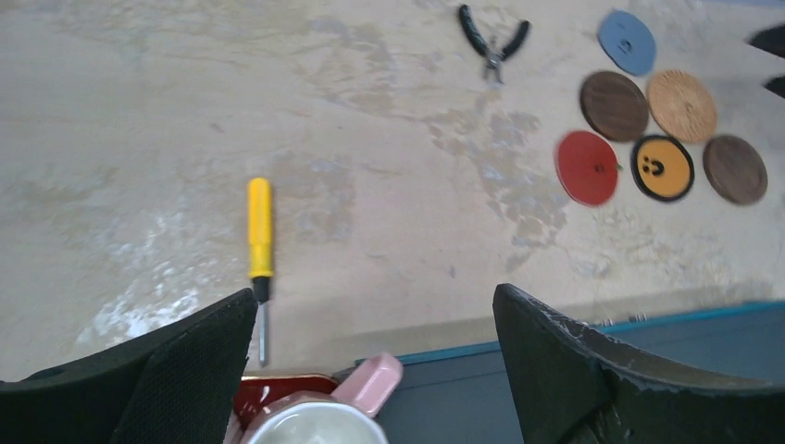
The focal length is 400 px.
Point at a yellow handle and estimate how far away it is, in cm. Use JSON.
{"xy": [260, 191], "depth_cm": 31.8}
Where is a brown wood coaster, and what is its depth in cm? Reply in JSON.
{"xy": [679, 97], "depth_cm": 47.7}
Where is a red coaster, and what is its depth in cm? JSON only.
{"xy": [587, 171], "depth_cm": 42.1}
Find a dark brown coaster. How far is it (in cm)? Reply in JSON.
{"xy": [614, 106], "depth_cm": 44.8}
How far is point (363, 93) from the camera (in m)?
0.379
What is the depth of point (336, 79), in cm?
37.6
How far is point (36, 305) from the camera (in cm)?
27.6
